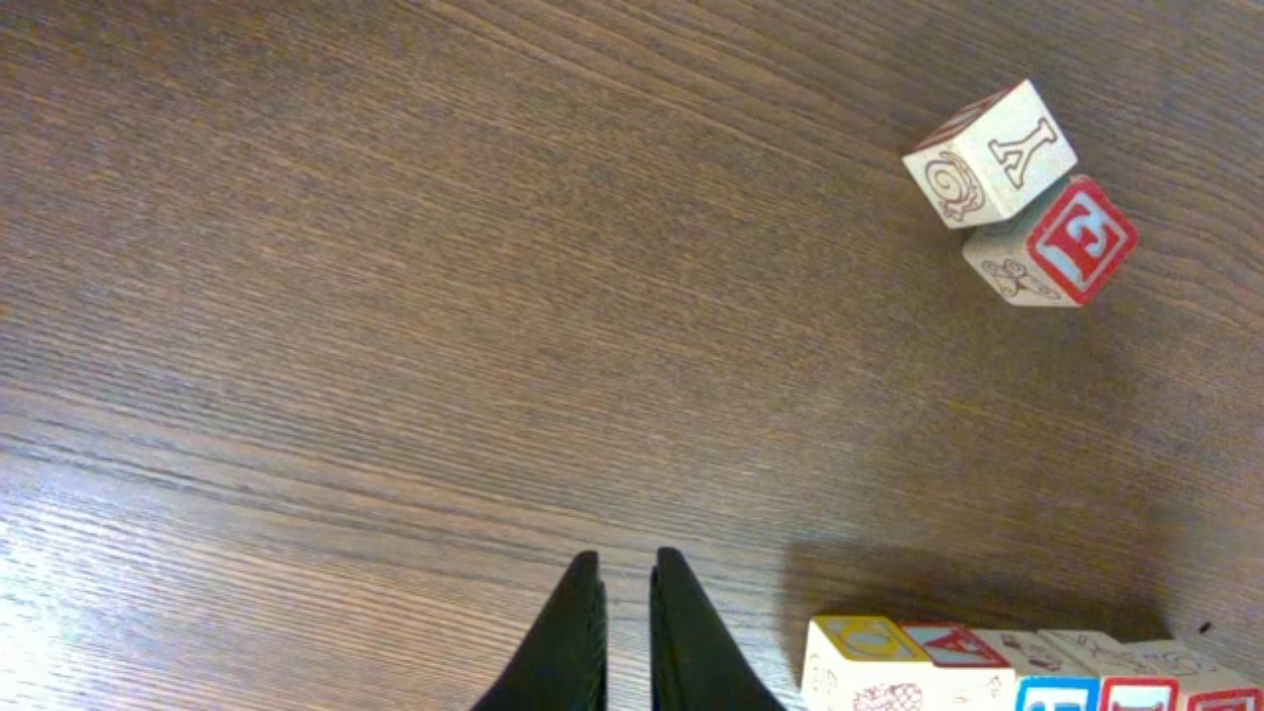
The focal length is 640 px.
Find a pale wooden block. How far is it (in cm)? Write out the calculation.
Pixel: (866, 664)
Opposite edges: (804, 663), (931, 663)
Span in the image = 931 - 804 = 127 px
Real span ≈ 4.2 cm
Distance from the camera = focal length · real span / span in the image = 640 · 4.2 / 127 = 21.2 cm
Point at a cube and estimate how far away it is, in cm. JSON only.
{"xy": [994, 157], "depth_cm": 19.0}
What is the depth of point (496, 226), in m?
0.20
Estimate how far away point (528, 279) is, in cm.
20.6
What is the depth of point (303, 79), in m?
0.19
